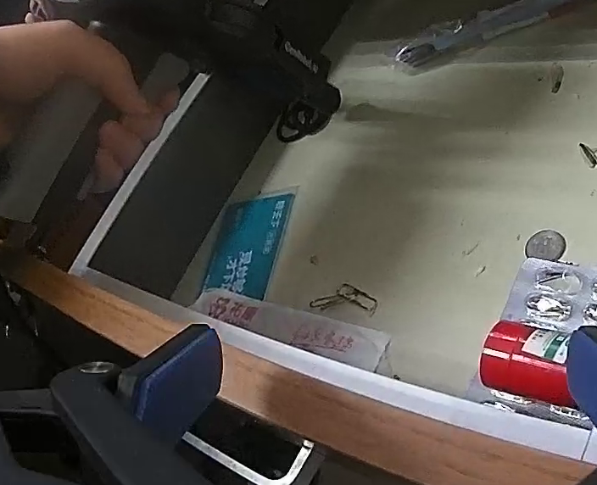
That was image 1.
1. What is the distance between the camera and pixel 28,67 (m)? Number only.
0.257
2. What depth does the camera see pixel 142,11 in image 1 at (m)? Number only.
0.260
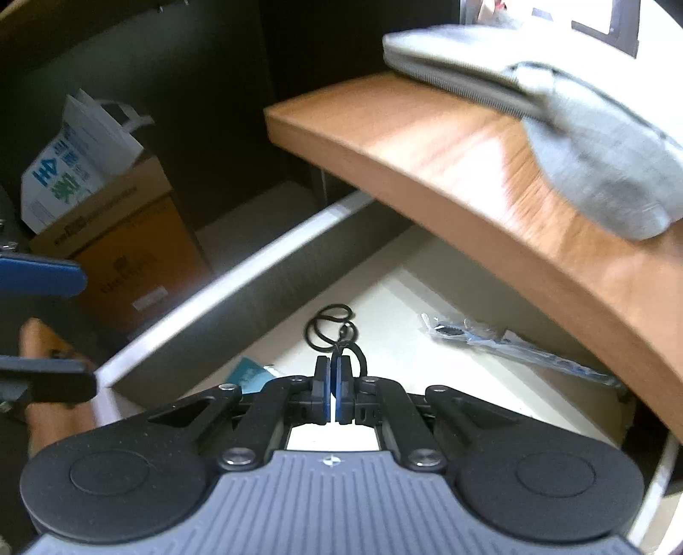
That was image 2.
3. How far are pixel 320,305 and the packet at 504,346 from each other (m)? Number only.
0.154
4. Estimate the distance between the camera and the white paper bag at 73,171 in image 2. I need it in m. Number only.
0.502
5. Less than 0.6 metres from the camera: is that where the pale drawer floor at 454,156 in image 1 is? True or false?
true
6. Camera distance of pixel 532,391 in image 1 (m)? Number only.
0.216
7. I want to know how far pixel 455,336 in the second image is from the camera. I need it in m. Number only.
0.226
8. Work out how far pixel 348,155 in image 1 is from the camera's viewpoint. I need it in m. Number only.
0.394
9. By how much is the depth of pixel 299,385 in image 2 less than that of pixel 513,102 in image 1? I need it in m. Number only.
0.244
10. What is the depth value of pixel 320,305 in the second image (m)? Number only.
0.267
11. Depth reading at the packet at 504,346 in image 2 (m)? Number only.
0.215
